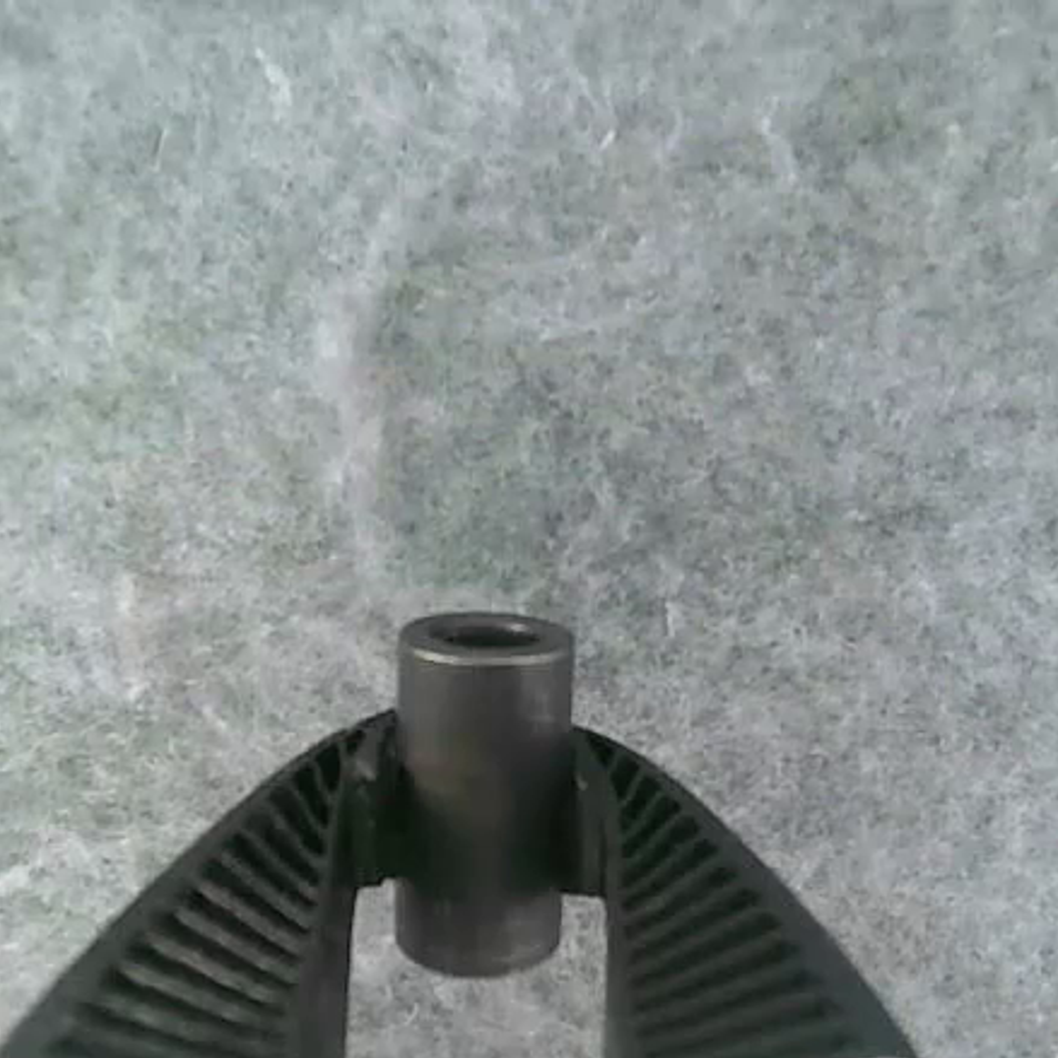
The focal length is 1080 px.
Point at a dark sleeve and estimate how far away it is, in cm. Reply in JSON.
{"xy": [485, 702], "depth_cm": 11.6}
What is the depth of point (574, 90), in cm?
15.5
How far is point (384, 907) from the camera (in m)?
0.16
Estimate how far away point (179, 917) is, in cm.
9.4
